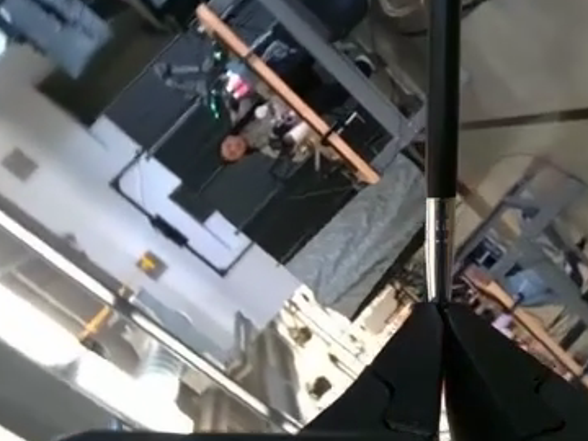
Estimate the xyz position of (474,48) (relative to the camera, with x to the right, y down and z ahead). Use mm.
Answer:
(922, -885, 2613)

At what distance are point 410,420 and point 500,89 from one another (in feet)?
9.80

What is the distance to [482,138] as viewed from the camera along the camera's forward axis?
344.8 cm

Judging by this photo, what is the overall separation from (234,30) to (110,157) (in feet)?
4.46

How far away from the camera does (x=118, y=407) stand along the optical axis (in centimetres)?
286.9

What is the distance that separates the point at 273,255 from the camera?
12.855 ft

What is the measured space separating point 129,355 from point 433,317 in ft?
12.31

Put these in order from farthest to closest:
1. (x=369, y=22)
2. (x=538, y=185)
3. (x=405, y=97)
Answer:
(x=538, y=185) → (x=405, y=97) → (x=369, y=22)

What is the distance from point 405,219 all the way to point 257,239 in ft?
4.07

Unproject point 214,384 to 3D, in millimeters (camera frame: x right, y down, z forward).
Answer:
(-524, 1124, 3726)

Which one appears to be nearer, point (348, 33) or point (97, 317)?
point (348, 33)

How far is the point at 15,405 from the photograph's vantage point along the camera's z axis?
8.884 feet

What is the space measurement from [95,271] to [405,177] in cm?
231.3

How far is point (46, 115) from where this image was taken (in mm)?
3727

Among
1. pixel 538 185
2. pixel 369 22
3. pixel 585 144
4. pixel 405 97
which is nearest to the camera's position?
pixel 585 144

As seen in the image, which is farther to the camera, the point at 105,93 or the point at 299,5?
the point at 105,93

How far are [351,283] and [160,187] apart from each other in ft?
5.41

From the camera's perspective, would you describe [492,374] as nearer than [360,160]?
Yes

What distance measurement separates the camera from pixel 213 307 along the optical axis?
12.934 ft

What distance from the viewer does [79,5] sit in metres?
2.89

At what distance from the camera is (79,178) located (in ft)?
12.32

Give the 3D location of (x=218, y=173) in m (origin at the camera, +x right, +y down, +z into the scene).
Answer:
(-0.491, -0.311, 3.730)

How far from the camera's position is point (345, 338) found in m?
4.22
